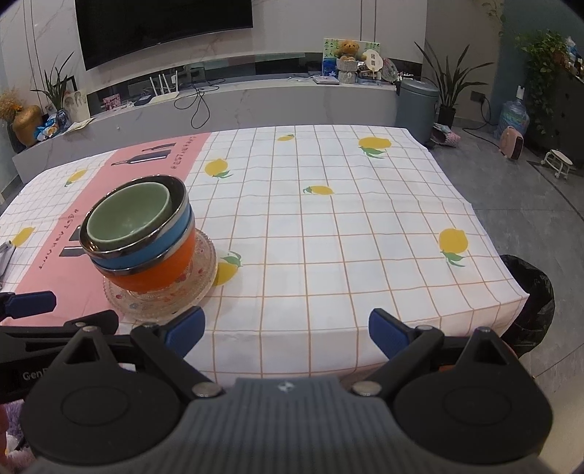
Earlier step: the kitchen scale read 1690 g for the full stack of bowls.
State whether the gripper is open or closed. The gripper is open.
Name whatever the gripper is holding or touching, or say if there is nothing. The gripper isn't holding anything.
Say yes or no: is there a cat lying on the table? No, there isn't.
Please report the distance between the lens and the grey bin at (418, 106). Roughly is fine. 1.3 m
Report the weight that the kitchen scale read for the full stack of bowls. The kitchen scale read 1690 g.
